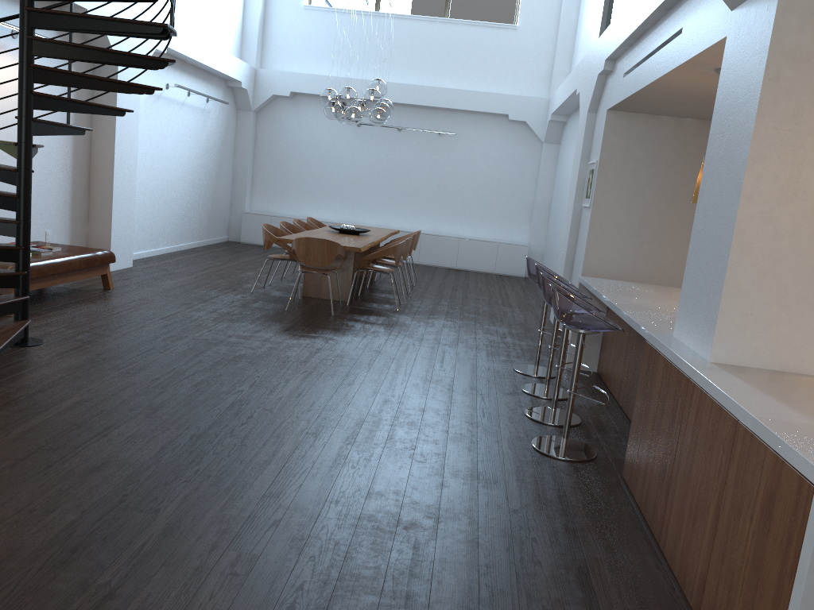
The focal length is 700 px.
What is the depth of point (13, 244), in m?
7.10
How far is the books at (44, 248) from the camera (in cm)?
707.4
